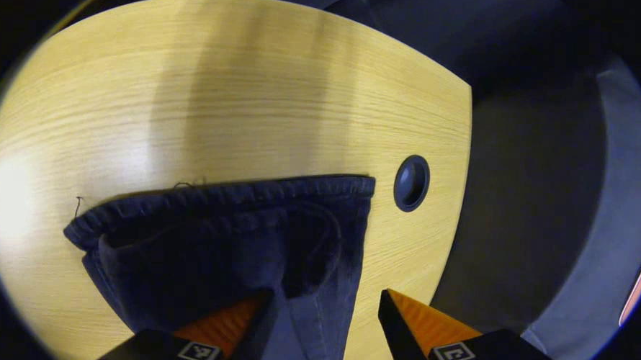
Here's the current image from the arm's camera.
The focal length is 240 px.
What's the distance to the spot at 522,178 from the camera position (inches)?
7.4in.
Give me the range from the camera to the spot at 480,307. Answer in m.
0.224m.
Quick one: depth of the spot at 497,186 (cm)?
22.5cm.
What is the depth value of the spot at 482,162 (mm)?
250mm.
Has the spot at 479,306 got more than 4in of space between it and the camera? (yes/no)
Yes.
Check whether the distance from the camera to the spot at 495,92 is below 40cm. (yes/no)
Yes.
